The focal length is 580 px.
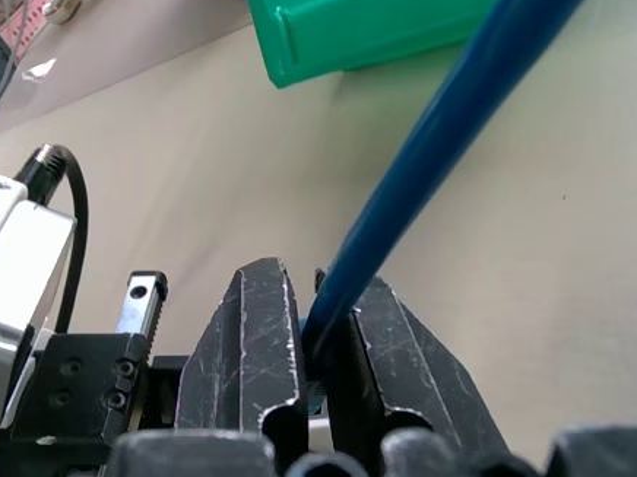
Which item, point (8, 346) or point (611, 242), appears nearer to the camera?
point (8, 346)

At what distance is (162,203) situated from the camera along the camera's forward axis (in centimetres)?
32.3

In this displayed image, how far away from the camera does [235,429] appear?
0.06 metres

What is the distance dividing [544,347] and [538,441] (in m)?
0.03

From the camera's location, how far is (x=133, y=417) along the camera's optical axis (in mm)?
149

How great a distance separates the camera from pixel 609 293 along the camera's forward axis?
169mm

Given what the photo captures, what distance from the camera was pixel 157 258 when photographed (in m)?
0.30

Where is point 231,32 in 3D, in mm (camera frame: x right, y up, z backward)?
(-56, 132, -371)

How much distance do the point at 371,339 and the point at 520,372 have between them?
11.1 centimetres

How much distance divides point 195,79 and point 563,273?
0.27 m

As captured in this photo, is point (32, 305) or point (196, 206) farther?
point (196, 206)

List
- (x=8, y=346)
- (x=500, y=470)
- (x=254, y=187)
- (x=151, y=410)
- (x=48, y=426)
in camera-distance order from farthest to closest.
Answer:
1. (x=254, y=187)
2. (x=151, y=410)
3. (x=48, y=426)
4. (x=8, y=346)
5. (x=500, y=470)

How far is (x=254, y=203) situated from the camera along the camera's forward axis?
27.4 cm

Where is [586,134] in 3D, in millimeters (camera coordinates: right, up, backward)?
(86, 33, -197)

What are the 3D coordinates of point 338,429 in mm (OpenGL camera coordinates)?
(3, -26, -77)

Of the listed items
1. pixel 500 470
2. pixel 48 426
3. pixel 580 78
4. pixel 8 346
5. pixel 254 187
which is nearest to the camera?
pixel 500 470

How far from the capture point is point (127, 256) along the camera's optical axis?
0.32 m

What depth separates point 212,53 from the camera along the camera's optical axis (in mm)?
374

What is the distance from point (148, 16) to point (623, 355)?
45.0 centimetres

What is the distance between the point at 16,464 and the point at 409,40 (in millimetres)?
187

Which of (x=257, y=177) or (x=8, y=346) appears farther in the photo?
(x=257, y=177)

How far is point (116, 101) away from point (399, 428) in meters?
0.43

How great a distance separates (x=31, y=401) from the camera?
0.14 m
